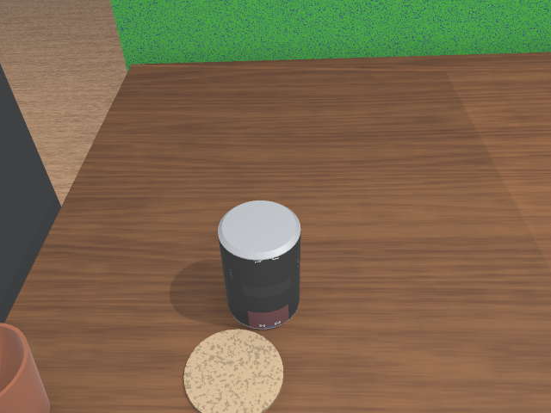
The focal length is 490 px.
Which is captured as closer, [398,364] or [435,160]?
[398,364]

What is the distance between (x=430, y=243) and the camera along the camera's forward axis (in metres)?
0.562

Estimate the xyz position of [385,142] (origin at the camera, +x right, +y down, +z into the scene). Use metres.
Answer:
(0.157, -0.092, 0.710)

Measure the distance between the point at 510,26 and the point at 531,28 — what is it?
0.039 meters

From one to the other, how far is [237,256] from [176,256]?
0.164m

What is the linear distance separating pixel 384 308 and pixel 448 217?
0.535 feet

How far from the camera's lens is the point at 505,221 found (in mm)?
586

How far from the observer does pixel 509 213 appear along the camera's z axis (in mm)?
596

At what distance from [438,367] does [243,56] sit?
2.170 feet

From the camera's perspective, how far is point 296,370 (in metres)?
0.448

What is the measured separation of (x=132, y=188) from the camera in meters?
0.647

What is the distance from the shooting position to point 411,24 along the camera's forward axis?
87.0cm

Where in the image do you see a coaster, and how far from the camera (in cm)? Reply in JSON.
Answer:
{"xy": [233, 373], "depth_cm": 44.2}

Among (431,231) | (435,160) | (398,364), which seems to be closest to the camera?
(398,364)

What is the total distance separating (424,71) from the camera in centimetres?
86.4

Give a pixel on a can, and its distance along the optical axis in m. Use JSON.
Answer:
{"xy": [261, 262], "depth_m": 0.411}

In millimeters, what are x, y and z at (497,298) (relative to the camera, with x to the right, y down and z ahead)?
(224, 93, 505)

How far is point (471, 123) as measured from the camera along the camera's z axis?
0.741 metres
